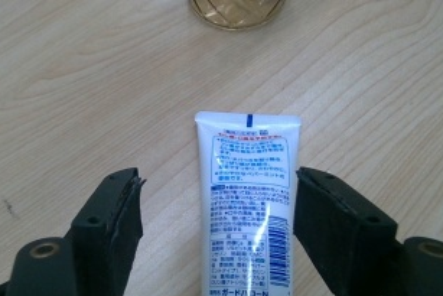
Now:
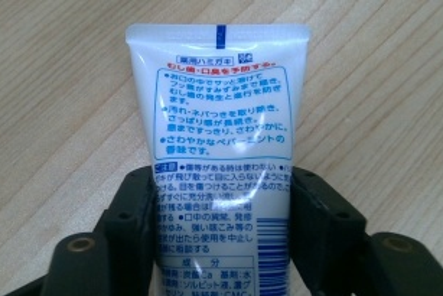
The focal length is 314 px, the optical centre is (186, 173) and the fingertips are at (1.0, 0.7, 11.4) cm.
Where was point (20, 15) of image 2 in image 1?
[130, 101]
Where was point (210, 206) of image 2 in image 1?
[242, 207]
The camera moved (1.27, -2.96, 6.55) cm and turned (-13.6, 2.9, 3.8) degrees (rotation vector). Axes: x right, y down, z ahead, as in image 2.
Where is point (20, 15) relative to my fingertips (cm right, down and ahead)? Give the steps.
Match in image 1: (130, 101)
Lens distortion: small
Without the rotation = (130, 101) rotated by (13.6, -2.9, -3.8) degrees = (100, 20)
Parallax in x = 100 - 20 = 80 px
Pixels from centre = 100 - 186 = -86 px
Depth = (focal length * move right - pixels from centre * move ahead) / parallax = (314 * 1.27 - (-86) * 6.55) / 80 = (398.78 - (-563.3)) / 80 = 962.08 / 80 = 12.0 cm
Right of the camera = (x - centre x) * depth / focal length = (20 - 186) * 12.0 / 314 = -6.3 cm
Down from the camera = (y - centre y) * depth / focal length = (15 - 173) * 12.0 / 314 = -6.0 cm
From the fingertips = (right, down, depth) - fingertips = (-6.3, -6.0, 12.0) - (1.0, 0.7, 11.4) = (-7.3, -6.7, 0.6) cm
Between the fingers? no
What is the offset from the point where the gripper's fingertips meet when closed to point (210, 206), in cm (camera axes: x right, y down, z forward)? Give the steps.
Match in image 1: (242, 207)
Lens distortion: small
Without the rotation = (242, 207) rotated by (13.6, -2.9, -3.8) degrees = (225, 129)
Parallax in y = 129 - 206 = -77 px
Pixels from centre = 129 - 173 = -44 px
Depth = (focal length * move down - pixels from centre * move ahead) / parallax = (314 * (-2.96) - (-44) * 6.55) / (-77) = (-929.44 - (-288.2)) / (-77) = -641.24 / (-77) = 8.3 cm
Right of the camera = (x - centre x) * depth / focal length = (210 - 186) * 8.3 / 314 = 0.6 cm
Down from the camera = (y - centre y) * depth / focal length = (206 - 173) * 8.3 / 314 = 0.9 cm
From the fingertips = (right, down, depth) - fingertips = (0.6, 0.9, 8.3) - (1.0, 0.7, 11.4) = (-0.4, 0.2, -3.1) cm
Between the fingers? maybe
